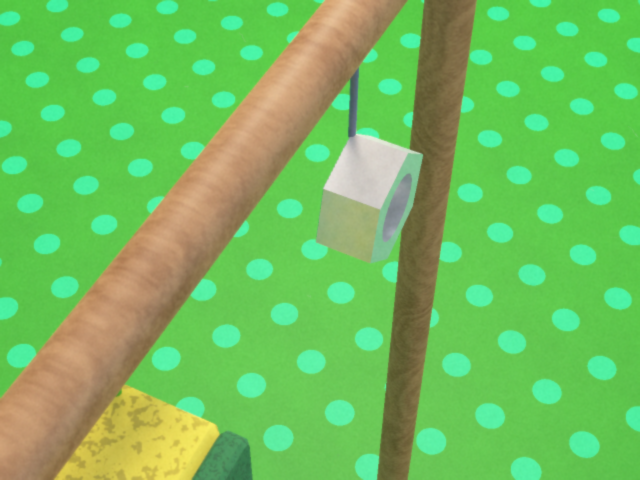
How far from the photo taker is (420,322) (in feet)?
1.540

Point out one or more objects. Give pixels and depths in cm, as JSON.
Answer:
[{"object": "nut", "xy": [368, 198], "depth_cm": 29.8}]

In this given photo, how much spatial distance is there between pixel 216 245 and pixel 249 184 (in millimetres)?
16

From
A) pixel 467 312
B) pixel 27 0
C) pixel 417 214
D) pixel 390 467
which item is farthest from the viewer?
pixel 27 0

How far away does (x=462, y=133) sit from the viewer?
92.2 centimetres

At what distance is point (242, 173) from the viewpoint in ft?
0.760

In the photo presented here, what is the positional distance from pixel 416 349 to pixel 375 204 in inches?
7.80

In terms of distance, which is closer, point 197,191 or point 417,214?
point 197,191

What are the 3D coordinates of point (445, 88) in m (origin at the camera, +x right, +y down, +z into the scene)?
(0.041, -0.050, 0.367)

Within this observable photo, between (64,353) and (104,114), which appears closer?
(64,353)

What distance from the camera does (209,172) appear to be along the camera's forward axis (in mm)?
229

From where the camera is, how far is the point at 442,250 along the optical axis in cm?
84.2

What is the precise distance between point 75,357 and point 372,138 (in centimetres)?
13.9

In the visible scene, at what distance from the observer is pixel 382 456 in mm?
565

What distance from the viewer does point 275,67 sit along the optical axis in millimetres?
252

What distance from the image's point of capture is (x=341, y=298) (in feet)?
2.664

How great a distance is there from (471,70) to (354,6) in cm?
72.3

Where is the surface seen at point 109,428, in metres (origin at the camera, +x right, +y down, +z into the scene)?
(-0.042, 0.037, 0.221)
